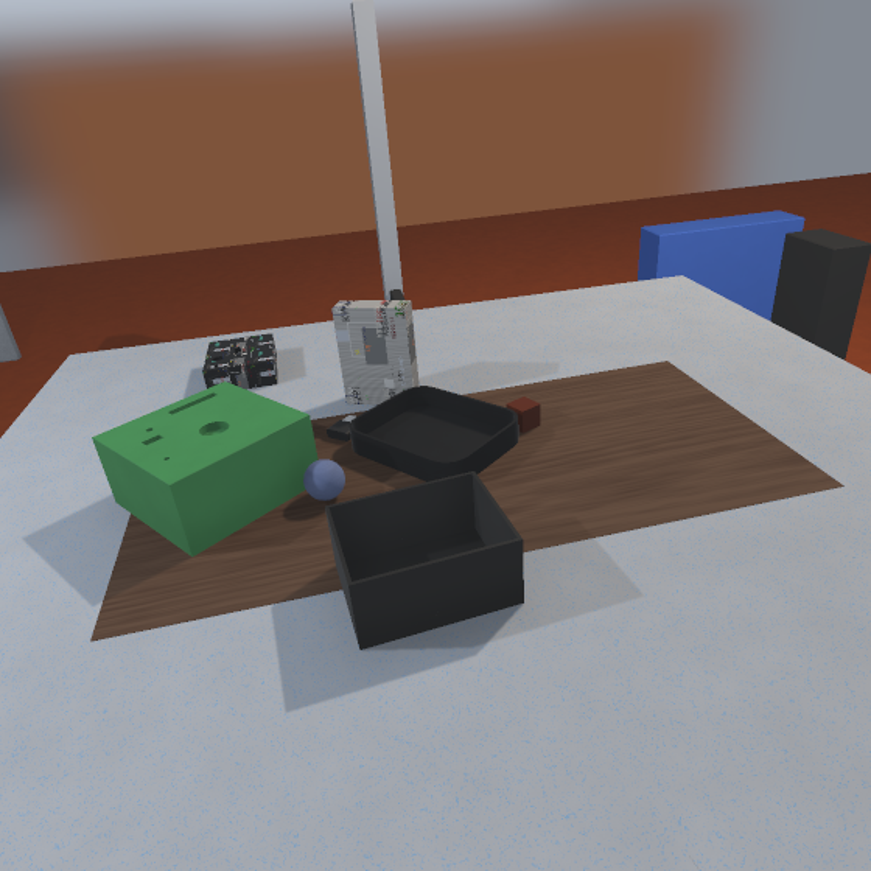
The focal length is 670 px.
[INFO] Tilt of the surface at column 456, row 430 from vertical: 90 degrees
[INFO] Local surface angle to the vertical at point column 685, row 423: 90 degrees
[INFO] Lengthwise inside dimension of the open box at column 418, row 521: 12.2 centimetres
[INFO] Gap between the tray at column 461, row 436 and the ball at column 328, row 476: 5.4 centimetres
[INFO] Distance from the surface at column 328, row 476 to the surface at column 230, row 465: 9.0 centimetres
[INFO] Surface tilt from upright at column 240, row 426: 90 degrees
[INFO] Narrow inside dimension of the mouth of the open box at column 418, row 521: 9.4 centimetres
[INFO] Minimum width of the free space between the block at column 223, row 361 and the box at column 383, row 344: 12.0 centimetres
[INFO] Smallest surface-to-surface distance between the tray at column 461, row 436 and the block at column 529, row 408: 0.7 centimetres
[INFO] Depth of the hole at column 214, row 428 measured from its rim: 0.8 centimetres
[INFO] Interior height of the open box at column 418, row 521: 5.8 centimetres
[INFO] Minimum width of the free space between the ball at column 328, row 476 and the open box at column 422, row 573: 8.6 centimetres
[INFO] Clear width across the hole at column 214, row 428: 2.8 centimetres
